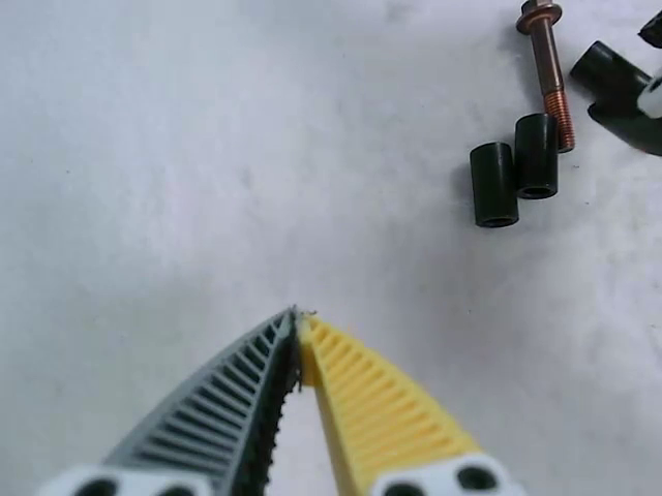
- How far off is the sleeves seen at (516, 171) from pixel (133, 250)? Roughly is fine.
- about 18 cm
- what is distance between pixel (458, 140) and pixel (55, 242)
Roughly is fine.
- about 19 cm
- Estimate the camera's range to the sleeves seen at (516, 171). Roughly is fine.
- about 20 cm
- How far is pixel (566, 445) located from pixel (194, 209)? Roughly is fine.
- about 19 cm
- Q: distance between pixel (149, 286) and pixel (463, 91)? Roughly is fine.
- about 17 cm
